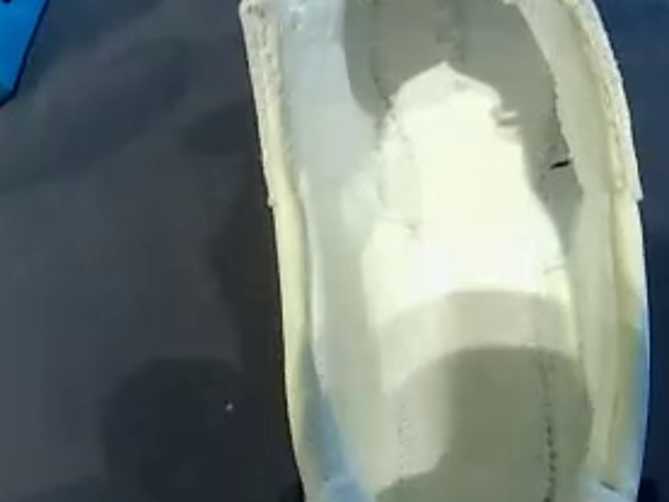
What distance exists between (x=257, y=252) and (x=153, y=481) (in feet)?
0.34

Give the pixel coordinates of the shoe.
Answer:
(457, 235)

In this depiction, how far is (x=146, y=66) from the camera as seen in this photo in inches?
11.26

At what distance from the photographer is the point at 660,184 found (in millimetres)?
172

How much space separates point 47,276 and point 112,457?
0.11 m

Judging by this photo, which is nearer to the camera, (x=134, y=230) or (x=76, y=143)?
(x=134, y=230)

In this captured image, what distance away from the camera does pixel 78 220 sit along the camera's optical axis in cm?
25.4

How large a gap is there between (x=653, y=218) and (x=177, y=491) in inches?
8.54

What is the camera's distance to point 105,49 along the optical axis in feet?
1.02

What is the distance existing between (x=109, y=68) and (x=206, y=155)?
0.431 feet

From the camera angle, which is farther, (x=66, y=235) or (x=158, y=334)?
(x=66, y=235)

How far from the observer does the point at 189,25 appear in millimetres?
290

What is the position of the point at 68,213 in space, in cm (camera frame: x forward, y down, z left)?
(25.9, -2.7, 15.0)

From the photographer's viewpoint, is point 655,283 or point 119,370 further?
point 119,370

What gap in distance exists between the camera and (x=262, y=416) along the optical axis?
0.18 meters

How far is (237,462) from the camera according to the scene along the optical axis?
0.592ft

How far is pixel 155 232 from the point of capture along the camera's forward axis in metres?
0.23

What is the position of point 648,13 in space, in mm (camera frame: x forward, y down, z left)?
(207, -132, -148)
